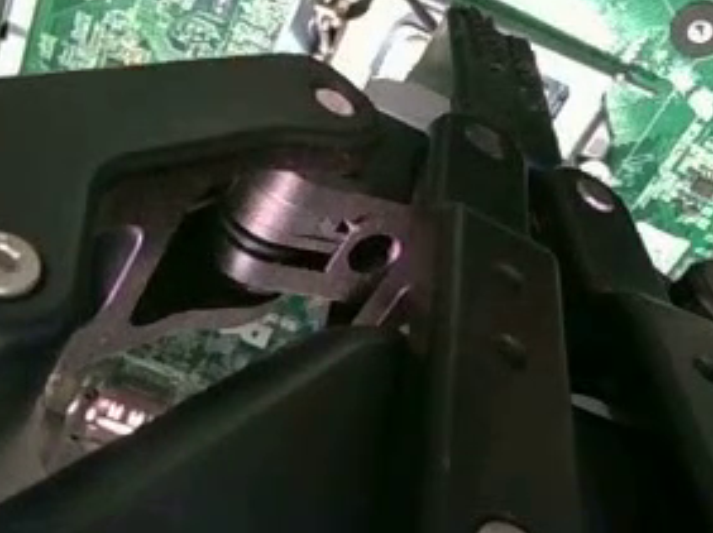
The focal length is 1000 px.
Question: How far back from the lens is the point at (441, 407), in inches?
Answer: 3.0 in.

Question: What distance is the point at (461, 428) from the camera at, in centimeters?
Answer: 7.5 cm.

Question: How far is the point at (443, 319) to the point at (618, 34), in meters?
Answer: 0.121 m.

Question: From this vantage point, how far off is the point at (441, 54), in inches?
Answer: 5.9 in.

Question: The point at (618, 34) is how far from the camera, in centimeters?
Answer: 18.7 cm.

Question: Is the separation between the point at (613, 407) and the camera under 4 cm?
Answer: Nope.

